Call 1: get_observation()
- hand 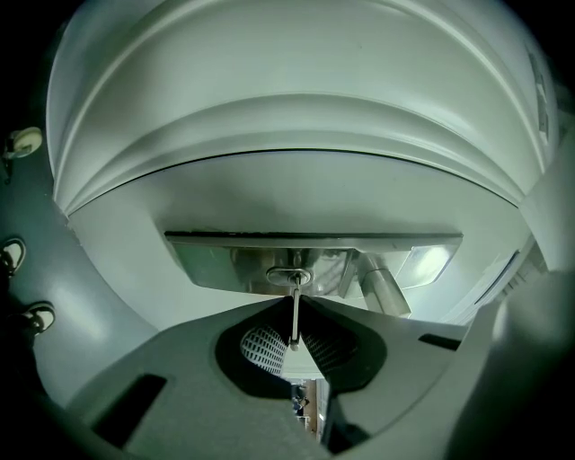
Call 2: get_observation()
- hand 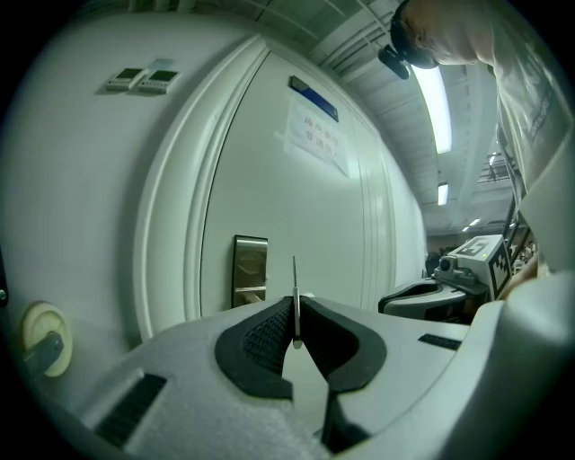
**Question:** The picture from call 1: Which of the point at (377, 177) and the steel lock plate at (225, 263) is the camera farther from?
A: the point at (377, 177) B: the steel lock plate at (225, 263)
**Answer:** B: the steel lock plate at (225, 263)

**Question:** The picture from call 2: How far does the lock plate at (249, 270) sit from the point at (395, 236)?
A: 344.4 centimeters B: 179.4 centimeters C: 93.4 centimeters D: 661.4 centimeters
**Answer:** C: 93.4 centimeters

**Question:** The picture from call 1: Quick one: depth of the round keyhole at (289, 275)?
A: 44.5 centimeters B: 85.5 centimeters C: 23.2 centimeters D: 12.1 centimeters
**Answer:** D: 12.1 centimeters

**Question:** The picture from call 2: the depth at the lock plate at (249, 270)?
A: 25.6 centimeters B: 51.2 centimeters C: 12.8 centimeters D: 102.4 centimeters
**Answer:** A: 25.6 centimeters

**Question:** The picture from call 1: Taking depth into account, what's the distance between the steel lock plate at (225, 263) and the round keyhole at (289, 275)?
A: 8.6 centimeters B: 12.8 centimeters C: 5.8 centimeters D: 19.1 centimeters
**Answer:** C: 5.8 centimeters

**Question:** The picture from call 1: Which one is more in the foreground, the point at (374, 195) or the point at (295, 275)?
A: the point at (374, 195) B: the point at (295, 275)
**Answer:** A: the point at (374, 195)

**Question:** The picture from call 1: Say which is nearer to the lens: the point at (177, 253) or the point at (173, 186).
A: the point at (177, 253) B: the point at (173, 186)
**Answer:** B: the point at (173, 186)

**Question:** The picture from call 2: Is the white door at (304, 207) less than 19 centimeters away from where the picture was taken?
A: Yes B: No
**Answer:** B: No

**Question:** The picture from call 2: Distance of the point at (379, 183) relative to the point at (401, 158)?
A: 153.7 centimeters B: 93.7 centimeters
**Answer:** A: 153.7 centimeters

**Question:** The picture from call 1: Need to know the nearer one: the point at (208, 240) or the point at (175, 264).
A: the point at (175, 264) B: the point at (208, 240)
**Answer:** B: the point at (208, 240)

